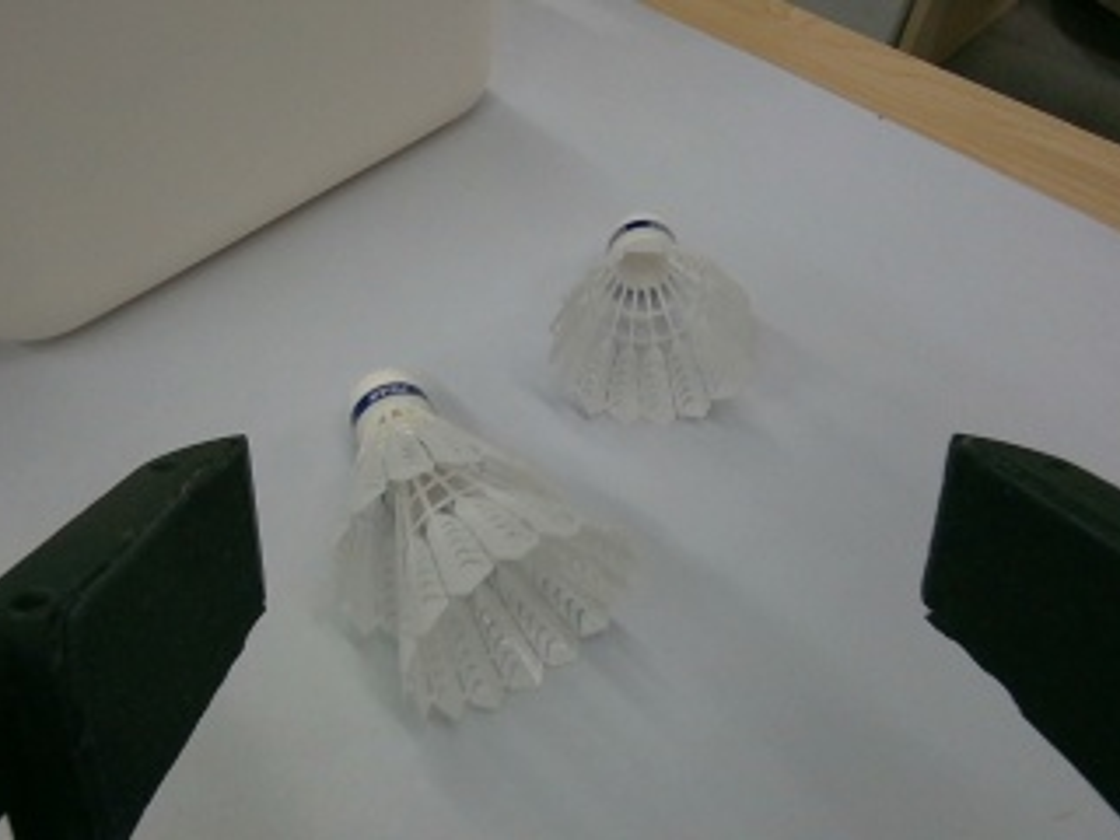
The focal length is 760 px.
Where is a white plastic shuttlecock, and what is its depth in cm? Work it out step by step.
Pixel: (656, 323)
Edges: (591, 415), (712, 266)
Apparent span = √((712 − 591)² + (415 − 266)²) = 192 px
Physical span ≈ 6.5 cm
Distance from the camera = focal length × physical span ÷ apparent span = 760 × 6.5 ÷ 192 = 25.7 cm
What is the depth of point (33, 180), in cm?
22.5
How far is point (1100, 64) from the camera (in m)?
1.461
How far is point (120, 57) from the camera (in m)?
0.220
